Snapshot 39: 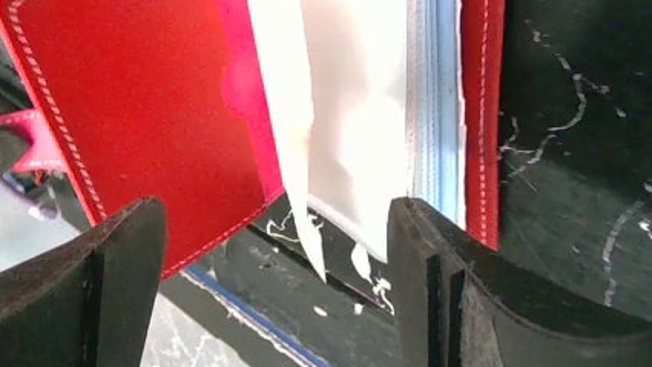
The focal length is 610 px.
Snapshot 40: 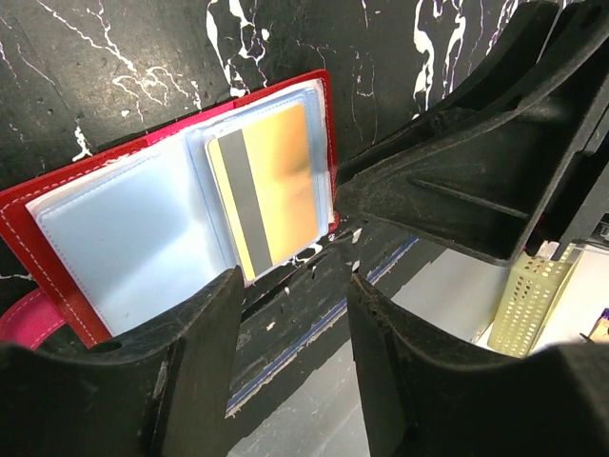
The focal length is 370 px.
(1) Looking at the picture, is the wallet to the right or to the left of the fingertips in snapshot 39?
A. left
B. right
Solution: A.
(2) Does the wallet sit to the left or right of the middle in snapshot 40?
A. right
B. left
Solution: B.
